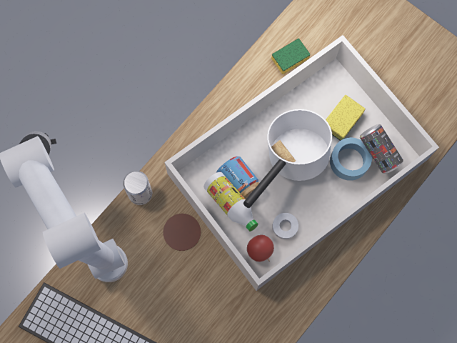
the pot at (301, 144) camera distance: 2.13 m
distance from the pot at (301, 144) to the surface at (215, 135): 0.25 m
real distance the surface at (97, 336) to the bottle at (230, 200): 0.49 m
distance camera to the jar at (239, 176): 2.04 m
the bottle at (230, 200) depth from viewpoint: 1.97 m
the surface at (215, 135) camera distance: 2.07 m
distance between the jar at (239, 176) and the surface at (264, 223): 0.15 m
